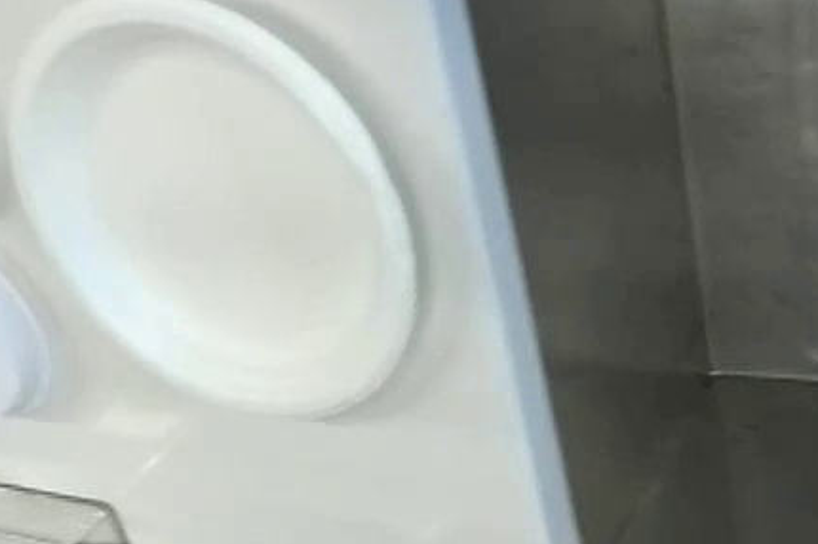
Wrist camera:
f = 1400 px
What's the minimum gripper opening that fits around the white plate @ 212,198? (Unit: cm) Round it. 15 centimeters
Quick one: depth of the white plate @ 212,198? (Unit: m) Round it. 0.45 meters
